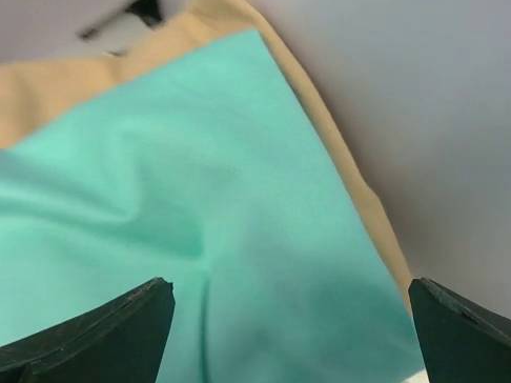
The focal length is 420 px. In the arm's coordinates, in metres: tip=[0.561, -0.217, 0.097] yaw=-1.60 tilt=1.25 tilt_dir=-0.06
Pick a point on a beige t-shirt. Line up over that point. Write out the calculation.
Beige t-shirt: pixel (34, 96)
Going straight down, the gripper lands at: (281, 309)
Error right in the picture ≈ -0.136 m
Error up in the picture ≈ 0.116 m
Picture right, in the arm's axes = (cos(yaw), sin(yaw)) = (cos(-1.60), sin(-1.60)) = (-0.029, -1.000)
Picture up, in the arm's axes = (-sin(yaw), cos(yaw)) = (1.000, -0.029)
Move = error right × picture right + error up × picture up = -0.136 × (-0.029, -1.000) + 0.116 × (1.000, -0.029) = (0.120, 0.133) m
Goal = tip + move = (0.561, -0.217) + (0.120, 0.133) = (0.681, -0.084) m
Distance to move = √(0.120² + 0.133²) = 0.179 m
Lined up before moving (within 0.02 m)? 0.179 ≥ 0.02, so no
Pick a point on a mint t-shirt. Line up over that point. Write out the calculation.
Mint t-shirt: pixel (160, 213)
Going straight down, the gripper lands at: (281, 309)
Error right in the picture ≈ -0.058 m
Error up in the picture ≈ 0.045 m
Picture right, in the arm's axes = (cos(yaw), sin(yaw)) = (cos(-1.60), sin(-1.60)) = (-0.029, -1.000)
Picture up, in the arm's axes = (-sin(yaw), cos(yaw)) = (1.000, -0.029)
Move = error right × picture right + error up × picture up = -0.058 × (-0.029, -1.000) + 0.045 × (1.000, -0.029) = (0.047, 0.057) m
Goal = tip + move = (0.561, -0.217) + (0.047, 0.057) = (0.608, -0.160) m
Distance to move = √(0.047² + 0.057²) = 0.074 m
Lined up before moving (within 0.02 m)? 0.074 ≥ 0.02, so no
